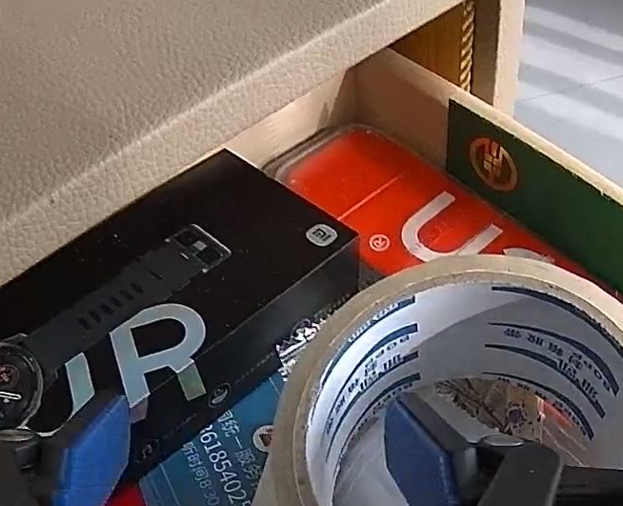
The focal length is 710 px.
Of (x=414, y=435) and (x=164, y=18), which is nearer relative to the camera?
(x=414, y=435)

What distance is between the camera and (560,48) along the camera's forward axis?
912mm

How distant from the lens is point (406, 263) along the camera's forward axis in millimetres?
238

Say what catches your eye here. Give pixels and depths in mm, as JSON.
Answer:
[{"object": "green card", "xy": [579, 214], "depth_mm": 221}, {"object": "orange box", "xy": [455, 214], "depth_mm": 250}, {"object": "black watch box", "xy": [174, 310], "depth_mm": 206}]

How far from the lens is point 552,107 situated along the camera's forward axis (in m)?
0.837

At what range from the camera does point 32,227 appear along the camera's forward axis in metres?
0.154

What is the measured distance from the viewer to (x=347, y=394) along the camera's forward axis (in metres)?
0.163

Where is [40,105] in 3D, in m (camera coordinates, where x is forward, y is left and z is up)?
(0.178, 0.072, 0.039)

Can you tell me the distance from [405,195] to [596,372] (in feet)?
0.394

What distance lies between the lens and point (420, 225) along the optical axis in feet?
0.816

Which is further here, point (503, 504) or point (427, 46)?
point (427, 46)

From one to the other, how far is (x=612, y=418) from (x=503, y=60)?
14.8 cm

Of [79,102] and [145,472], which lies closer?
[79,102]

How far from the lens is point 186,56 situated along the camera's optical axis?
0.605ft

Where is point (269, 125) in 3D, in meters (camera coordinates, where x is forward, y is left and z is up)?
(0.266, 0.016, 0.048)

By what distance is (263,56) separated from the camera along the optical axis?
0.590 feet

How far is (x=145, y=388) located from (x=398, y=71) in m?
0.152

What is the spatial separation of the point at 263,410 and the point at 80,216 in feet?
0.272
